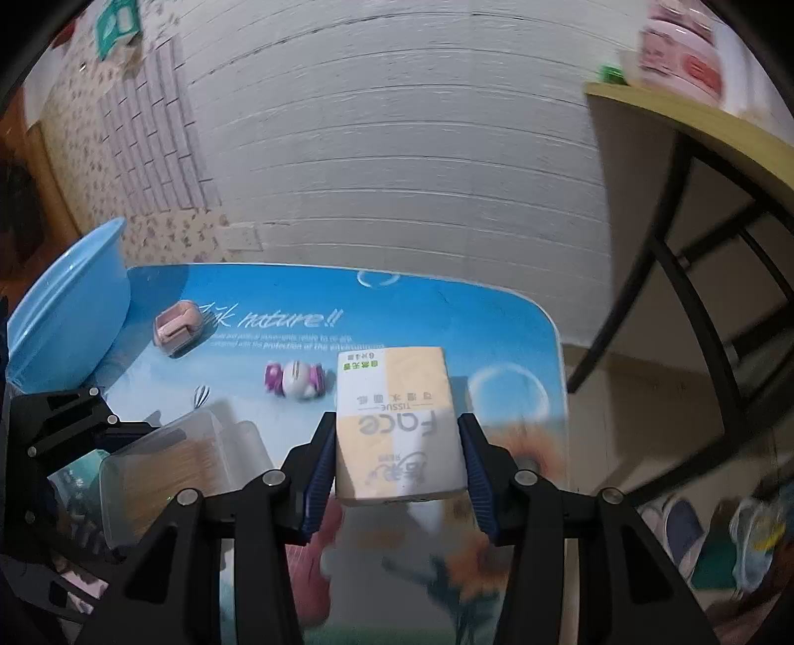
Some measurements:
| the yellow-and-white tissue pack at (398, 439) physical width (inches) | 1.8 |
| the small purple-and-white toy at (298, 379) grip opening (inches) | 0.8 |
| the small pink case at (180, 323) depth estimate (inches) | 7.4 |
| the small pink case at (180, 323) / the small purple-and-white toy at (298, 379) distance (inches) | 4.7 |
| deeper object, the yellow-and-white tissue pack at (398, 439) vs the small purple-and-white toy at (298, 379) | small purple-and-white toy |
